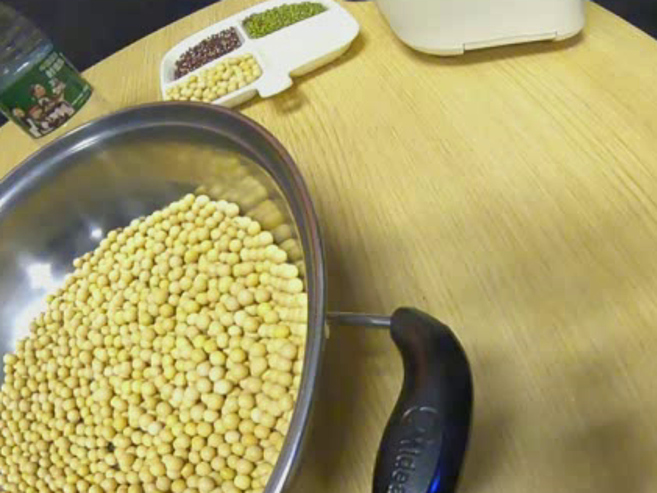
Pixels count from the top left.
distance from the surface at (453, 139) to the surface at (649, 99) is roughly 0.120 m
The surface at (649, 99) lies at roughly 0.234 m from the camera.
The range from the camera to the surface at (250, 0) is 0.485 m.
